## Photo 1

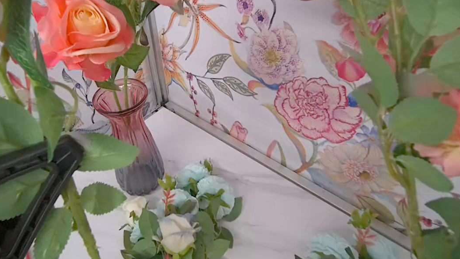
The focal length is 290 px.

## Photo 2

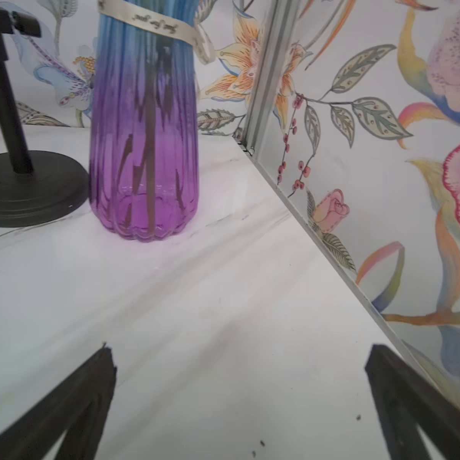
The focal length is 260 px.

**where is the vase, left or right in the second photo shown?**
left

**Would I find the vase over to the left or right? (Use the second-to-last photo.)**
left

